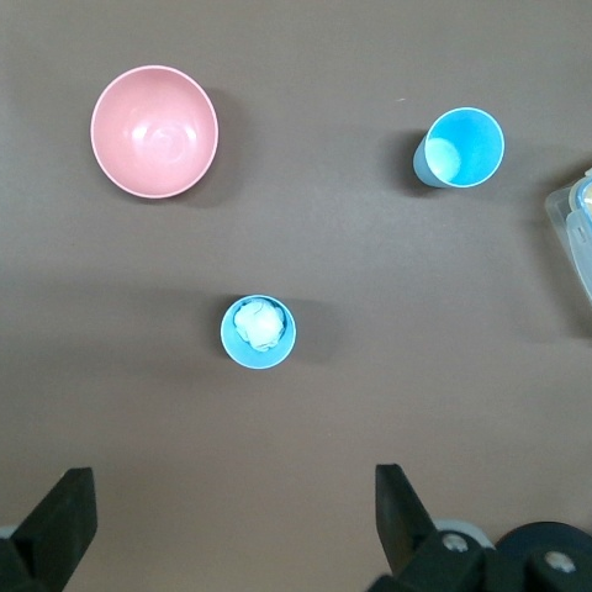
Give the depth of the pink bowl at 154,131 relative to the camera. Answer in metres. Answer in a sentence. Measured from the camera, the pink bowl at 154,131 is 0.530m away.
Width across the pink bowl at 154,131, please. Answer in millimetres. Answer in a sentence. From the image, the width of the pink bowl at 154,131 is estimated at 133mm.
